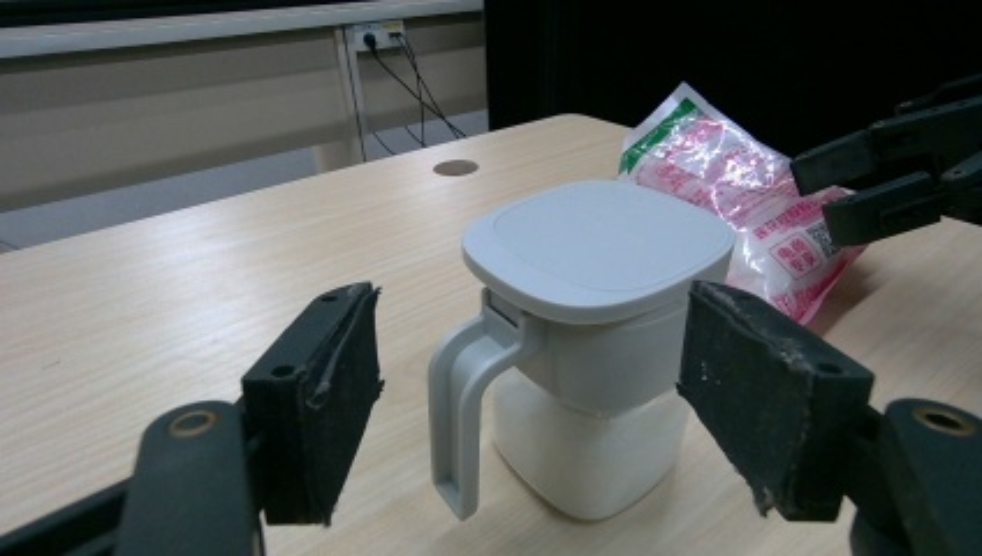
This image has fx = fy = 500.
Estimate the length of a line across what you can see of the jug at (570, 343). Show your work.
Actual size ≈ 13.2 cm
Endpoints: (532, 488), (614, 181)
Size in the image = √((614 - 532)² + (488 - 181)²) = 318 px
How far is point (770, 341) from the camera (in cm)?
7.5
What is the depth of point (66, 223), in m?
1.535
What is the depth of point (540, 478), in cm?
20.5
